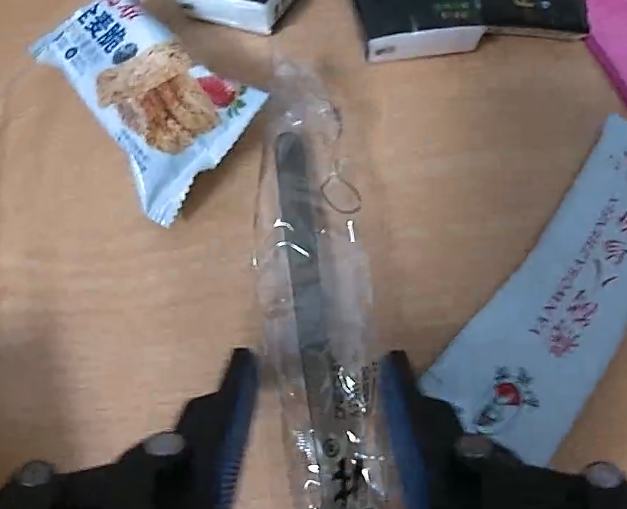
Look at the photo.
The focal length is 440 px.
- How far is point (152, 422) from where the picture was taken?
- 13.1 centimetres
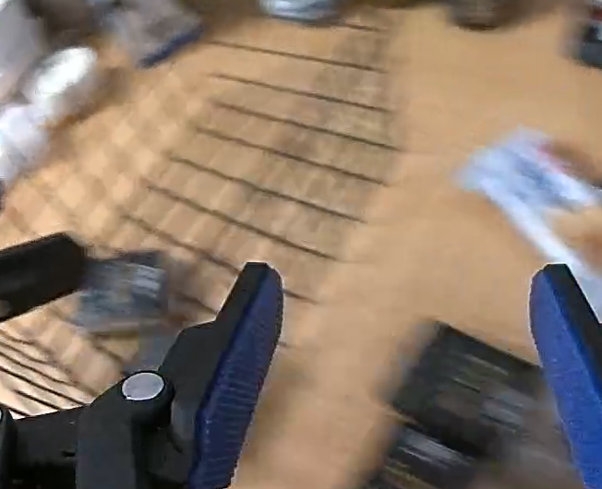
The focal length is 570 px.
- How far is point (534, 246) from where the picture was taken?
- 29.0 centimetres
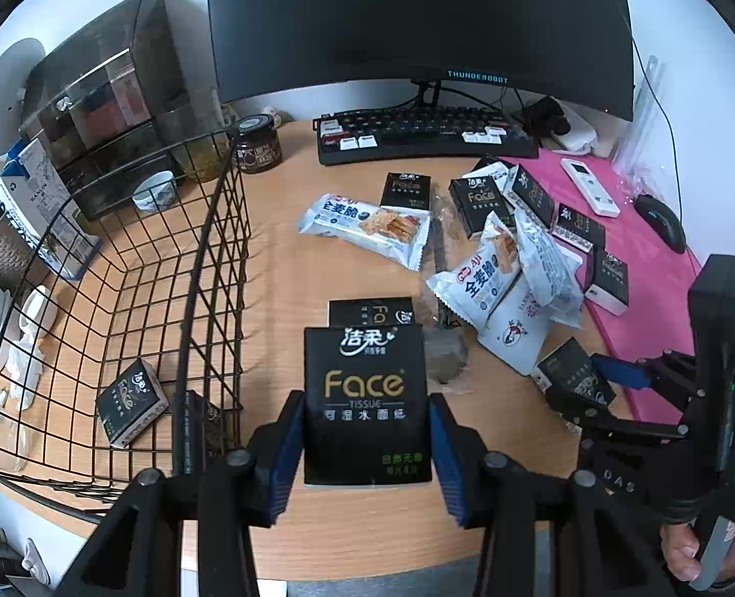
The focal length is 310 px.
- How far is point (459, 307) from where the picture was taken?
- 20.0 centimetres
